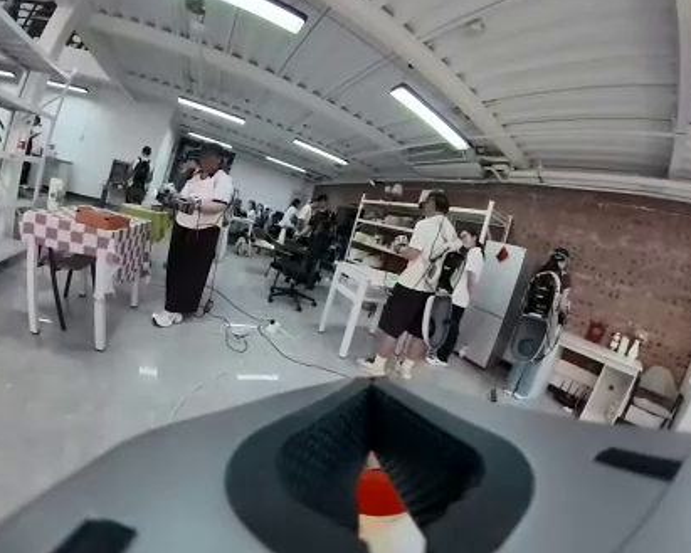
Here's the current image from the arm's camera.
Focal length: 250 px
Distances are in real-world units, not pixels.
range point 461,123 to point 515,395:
3.16 meters
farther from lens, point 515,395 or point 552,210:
point 552,210
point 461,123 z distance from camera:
2.60 meters
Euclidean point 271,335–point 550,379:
3.03 meters
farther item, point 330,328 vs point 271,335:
point 330,328
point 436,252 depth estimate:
1.70 meters
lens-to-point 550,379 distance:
2.28 meters
